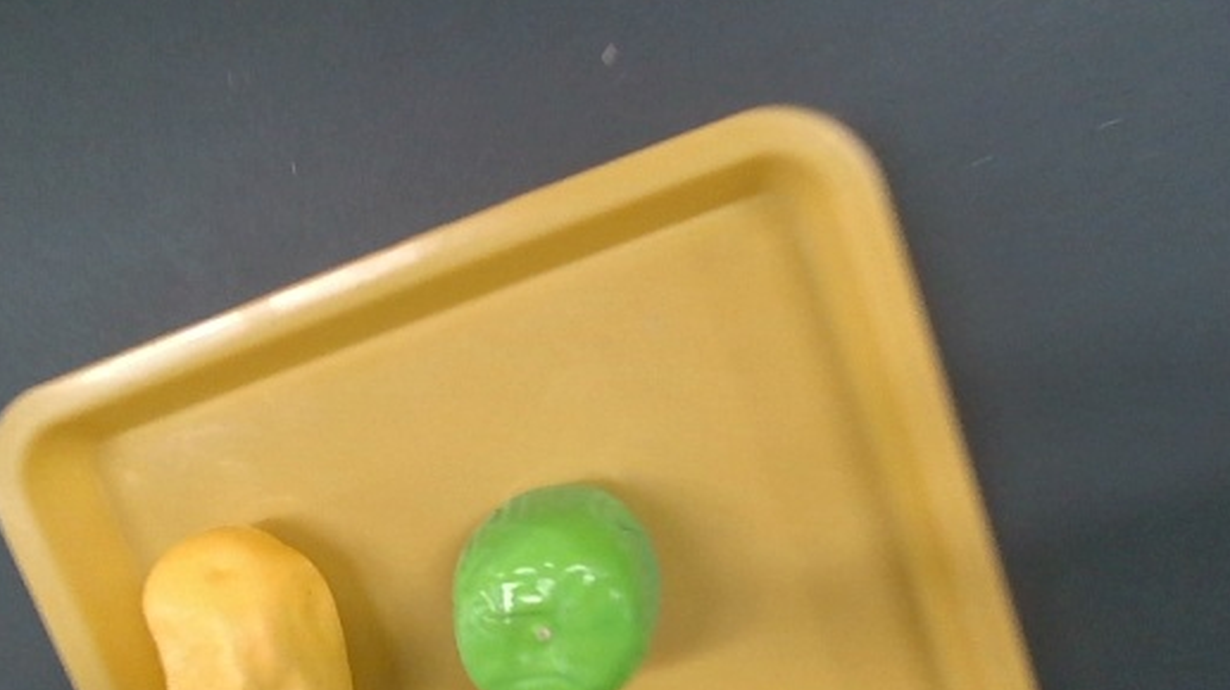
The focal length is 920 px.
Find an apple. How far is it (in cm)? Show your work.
Position in the image: (560, 596)
Edge pixels: (453, 600), (657, 600)
Apparent span = 657 − 453 = 204 px
True span ≈ 6.2 cm
Distance = focal length × true span ÷ apparent span = 920 × 6.2 ÷ 204 = 28.0 cm
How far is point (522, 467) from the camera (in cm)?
33.5
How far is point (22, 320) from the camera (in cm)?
33.7
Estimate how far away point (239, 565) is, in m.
0.301
